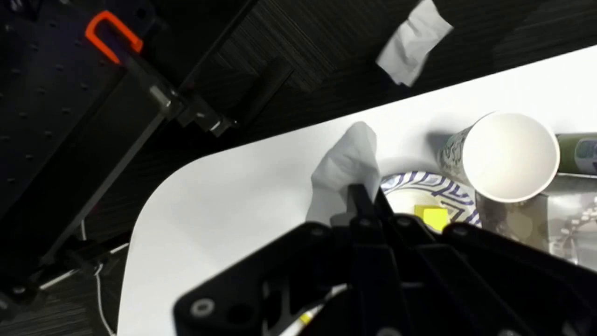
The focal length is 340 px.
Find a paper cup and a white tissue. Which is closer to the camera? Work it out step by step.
Paper cup: pixel (500, 157), depth ≈ 34.1 cm
White tissue: pixel (426, 28), depth ≈ 114.4 cm
Compare the depths: 34.1 < 114.4
Answer: paper cup
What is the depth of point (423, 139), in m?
0.444
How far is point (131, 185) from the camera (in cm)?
125.1
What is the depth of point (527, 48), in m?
1.204
